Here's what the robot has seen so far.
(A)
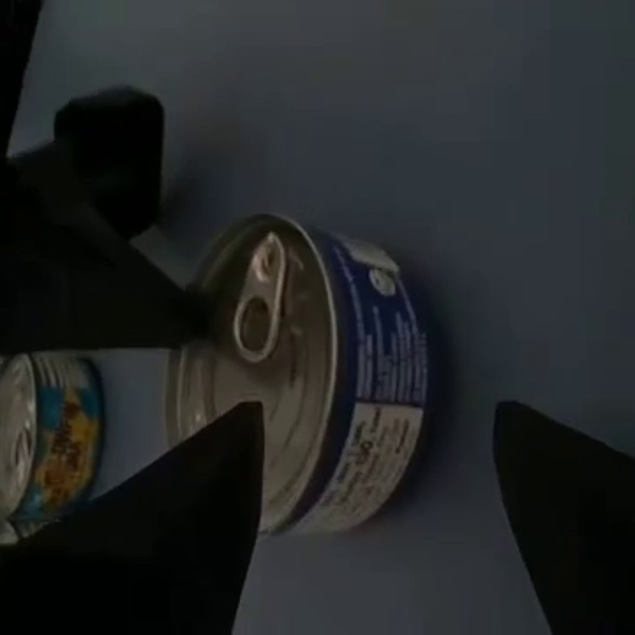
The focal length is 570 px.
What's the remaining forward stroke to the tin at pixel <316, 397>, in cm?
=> 2.0 cm.
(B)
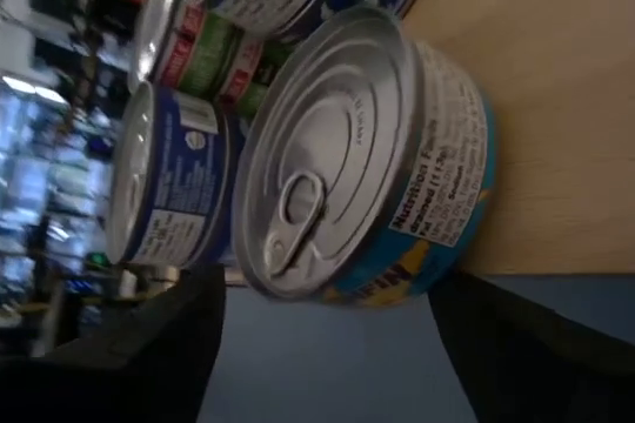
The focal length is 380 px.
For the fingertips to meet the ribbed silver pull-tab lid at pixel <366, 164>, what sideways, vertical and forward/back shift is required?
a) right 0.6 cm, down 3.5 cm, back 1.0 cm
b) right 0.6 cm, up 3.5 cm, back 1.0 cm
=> b
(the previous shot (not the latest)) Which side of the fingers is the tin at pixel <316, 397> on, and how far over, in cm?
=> Left 1.3 cm.
